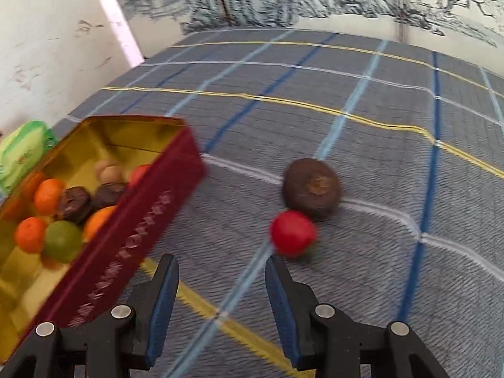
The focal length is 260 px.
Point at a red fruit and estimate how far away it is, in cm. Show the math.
Pixel: (293, 233)
Edges: (273, 220), (308, 249)
Apparent size = √((308 − 273)² + (249 − 220)²) = 45 px
Actual size ≈ 2.7 cm
Depth = focal length × actual size / apparent size = 260 × 2.7 / 45 = 15.6 cm
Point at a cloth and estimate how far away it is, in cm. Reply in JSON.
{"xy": [392, 126], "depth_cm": 20.8}
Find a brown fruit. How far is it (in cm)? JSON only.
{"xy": [311, 188], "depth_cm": 15.8}
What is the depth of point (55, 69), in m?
0.804
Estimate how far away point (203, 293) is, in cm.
15.7
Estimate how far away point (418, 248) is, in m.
0.131
